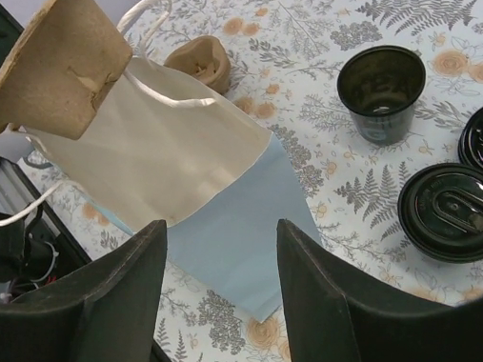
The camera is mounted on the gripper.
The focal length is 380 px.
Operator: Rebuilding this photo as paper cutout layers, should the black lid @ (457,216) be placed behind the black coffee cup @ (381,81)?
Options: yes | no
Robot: no
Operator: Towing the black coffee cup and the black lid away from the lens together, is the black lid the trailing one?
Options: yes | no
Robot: yes
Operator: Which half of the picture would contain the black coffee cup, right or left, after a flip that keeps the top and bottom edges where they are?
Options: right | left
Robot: left
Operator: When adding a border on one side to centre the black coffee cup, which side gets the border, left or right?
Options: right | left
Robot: right
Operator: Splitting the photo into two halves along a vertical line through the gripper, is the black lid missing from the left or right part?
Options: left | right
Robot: left
